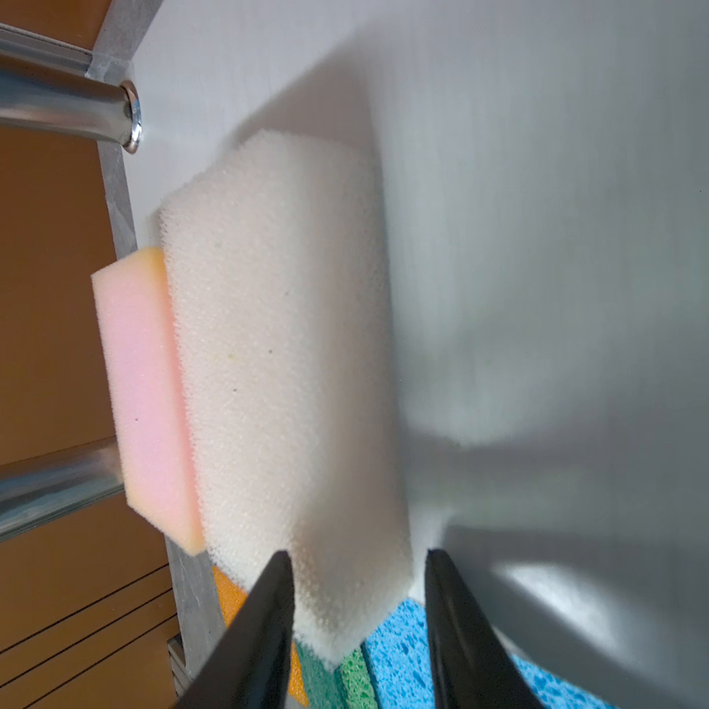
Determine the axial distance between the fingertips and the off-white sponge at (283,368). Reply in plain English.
The off-white sponge at (283,368) is 1.6 cm ahead.
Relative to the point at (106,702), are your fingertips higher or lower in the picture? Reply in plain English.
In the picture, the fingertips appear higher than the point at (106,702).
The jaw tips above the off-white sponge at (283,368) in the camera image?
No.
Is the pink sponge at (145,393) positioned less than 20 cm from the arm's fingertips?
Yes
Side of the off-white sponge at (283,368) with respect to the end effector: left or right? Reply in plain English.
Left, that's it.
